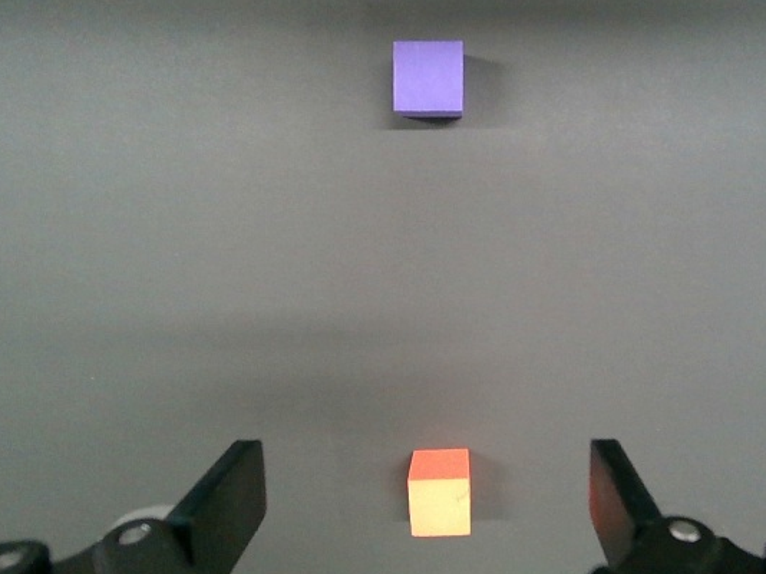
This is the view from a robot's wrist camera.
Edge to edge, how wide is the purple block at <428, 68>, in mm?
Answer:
61 mm
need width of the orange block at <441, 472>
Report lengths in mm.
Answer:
59 mm
